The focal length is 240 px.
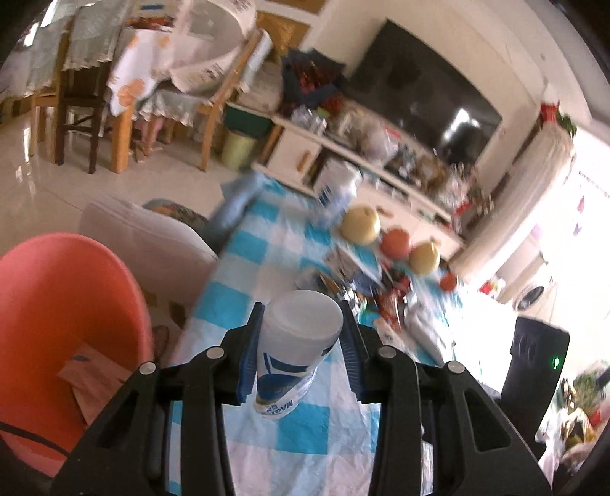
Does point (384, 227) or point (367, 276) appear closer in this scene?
point (367, 276)

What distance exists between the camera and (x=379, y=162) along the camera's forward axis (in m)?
1.369

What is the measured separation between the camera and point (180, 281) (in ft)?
0.956

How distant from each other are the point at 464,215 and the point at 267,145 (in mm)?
1751

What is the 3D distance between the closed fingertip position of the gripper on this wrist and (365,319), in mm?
225

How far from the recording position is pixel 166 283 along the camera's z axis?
0.293 meters

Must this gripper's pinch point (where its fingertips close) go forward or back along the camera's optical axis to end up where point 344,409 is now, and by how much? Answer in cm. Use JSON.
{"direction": "forward", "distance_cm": 8.3}

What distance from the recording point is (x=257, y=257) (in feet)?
1.091

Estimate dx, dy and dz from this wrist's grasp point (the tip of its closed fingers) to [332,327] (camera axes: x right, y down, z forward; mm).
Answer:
(14, 0, -32)

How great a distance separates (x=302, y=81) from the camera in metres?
1.104

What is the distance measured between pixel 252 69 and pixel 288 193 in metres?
1.048

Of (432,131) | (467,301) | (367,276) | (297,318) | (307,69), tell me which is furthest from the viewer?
(432,131)

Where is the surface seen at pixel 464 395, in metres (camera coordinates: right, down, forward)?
(0.050, 0.045, 0.048)

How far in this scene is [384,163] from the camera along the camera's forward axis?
1385 millimetres

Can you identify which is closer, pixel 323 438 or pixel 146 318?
pixel 146 318

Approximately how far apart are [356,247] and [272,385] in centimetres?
41.3

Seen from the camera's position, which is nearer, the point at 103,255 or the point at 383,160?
the point at 103,255

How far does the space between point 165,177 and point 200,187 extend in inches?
8.59

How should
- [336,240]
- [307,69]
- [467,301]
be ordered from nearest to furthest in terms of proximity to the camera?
[336,240]
[467,301]
[307,69]

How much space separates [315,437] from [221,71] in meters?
1.370

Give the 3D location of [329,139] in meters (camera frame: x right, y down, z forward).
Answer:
(0.169, -0.664, 1.309)

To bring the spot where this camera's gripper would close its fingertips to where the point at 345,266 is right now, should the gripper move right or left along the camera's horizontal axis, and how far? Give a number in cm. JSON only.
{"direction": "right", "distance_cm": 5.6}

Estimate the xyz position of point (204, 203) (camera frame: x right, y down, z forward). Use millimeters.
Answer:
(-496, -234, 1108)

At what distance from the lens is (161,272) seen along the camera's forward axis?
0.284 m

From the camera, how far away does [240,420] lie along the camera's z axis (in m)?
0.165

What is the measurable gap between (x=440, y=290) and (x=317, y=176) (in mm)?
1126

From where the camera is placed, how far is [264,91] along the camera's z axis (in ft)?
4.045
